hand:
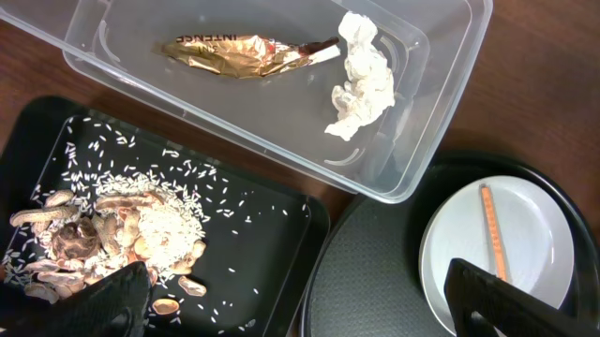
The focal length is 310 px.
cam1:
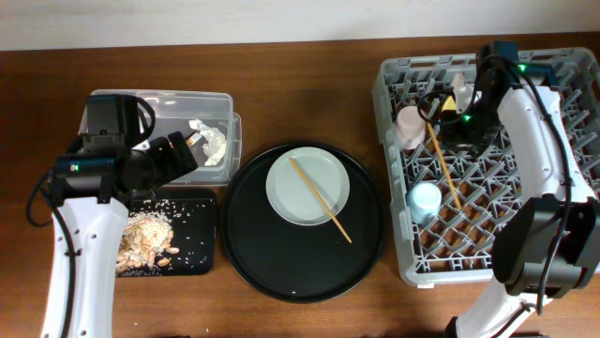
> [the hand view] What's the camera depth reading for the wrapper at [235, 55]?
27.8 cm
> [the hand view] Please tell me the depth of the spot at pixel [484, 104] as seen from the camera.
35.3 cm
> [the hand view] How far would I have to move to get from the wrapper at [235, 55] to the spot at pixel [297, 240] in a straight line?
19.1 cm
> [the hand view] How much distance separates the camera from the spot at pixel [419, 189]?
33.6 cm
